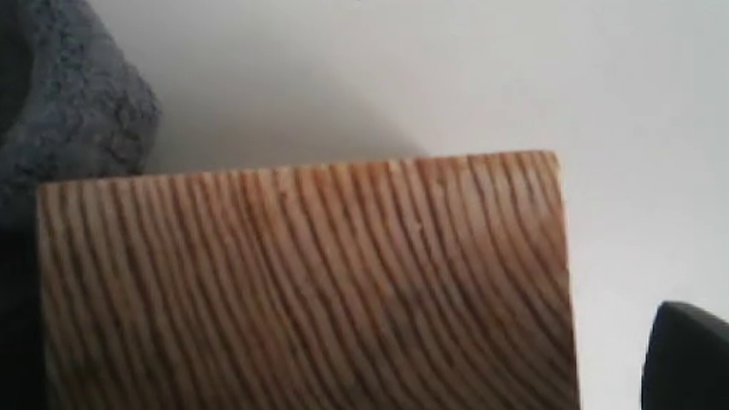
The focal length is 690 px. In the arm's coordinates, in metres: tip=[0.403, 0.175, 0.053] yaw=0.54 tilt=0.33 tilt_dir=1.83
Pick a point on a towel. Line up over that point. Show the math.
Towel: pixel (0, 91)
Where the gripper would land: (362, 386)
Offset right in the image ≈ -0.074 m
Offset up in the image ≈ 0.051 m
Image right, in the arm's axes = (cos(yaw), sin(yaw)) = (cos(0.54), sin(0.54)) = (0.858, 0.514)
Image up, in the arm's axes = (-sin(yaw), cos(yaw)) = (-0.514, 0.858)
Move = offset right × image right + offset up × image up = -0.074 × (0.858, 0.514) + 0.051 × (-0.514, 0.858) = (-0.090, 0.006) m
Goal = tip + move = (0.403, 0.175) + (-0.090, 0.006) = (0.313, 0.181) m
Length of the move = √((-0.090)² + 0.006²) = 0.090 m
Lined up before moving (within 0.02 m)? 0.090 ≥ 0.02, so no
